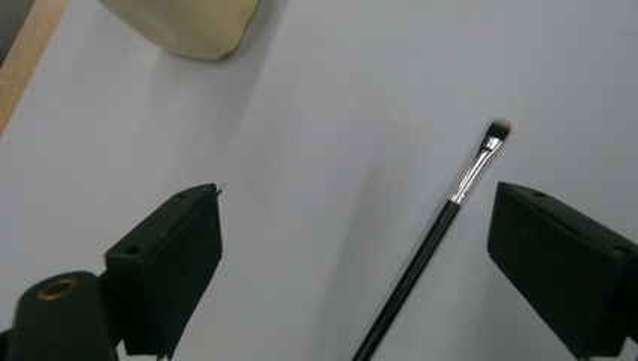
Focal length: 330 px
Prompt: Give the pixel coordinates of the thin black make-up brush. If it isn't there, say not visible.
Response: <443, 226>

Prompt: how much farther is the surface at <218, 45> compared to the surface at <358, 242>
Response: 0.036 m

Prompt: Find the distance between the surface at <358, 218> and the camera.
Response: 0.185 m

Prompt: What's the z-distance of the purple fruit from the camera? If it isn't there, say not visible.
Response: not visible

